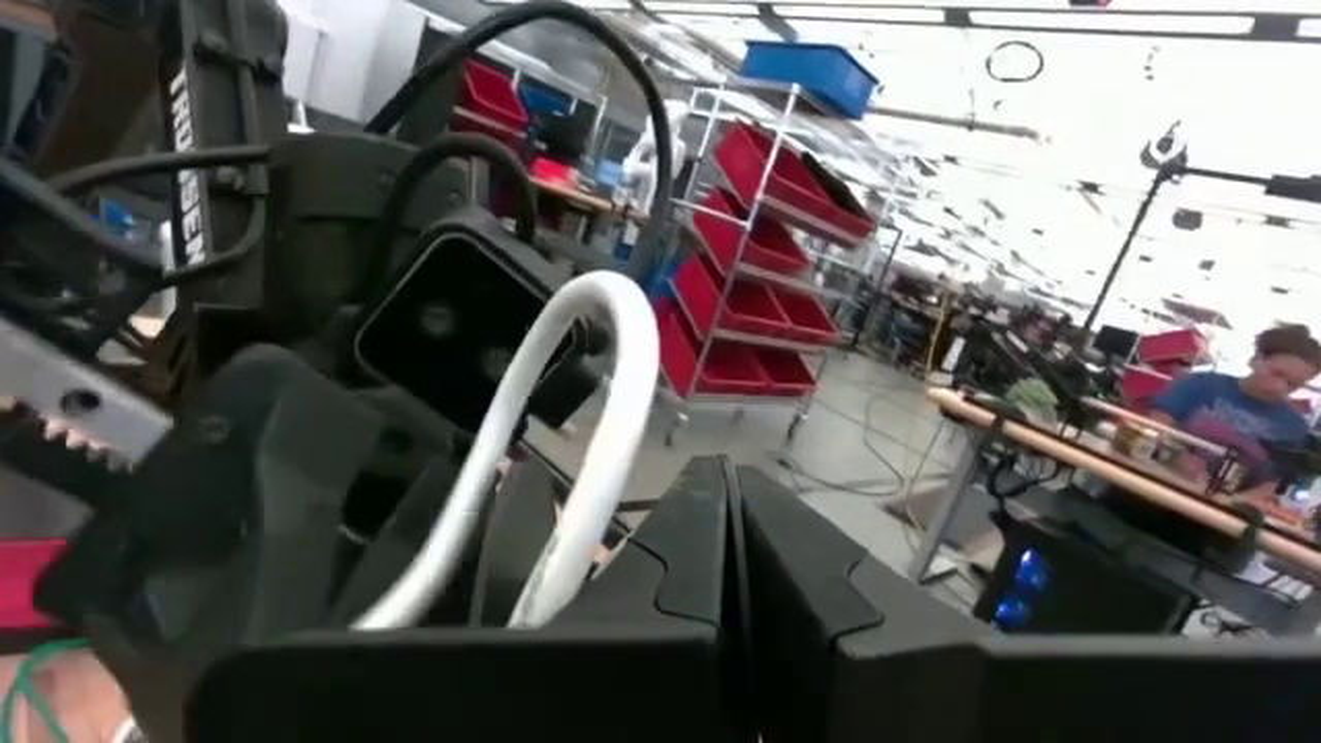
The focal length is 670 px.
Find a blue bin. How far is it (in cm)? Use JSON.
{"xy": [818, 65], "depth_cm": 291.7}
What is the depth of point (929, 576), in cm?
269.4
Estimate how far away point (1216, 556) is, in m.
1.853
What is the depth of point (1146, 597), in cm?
194.3
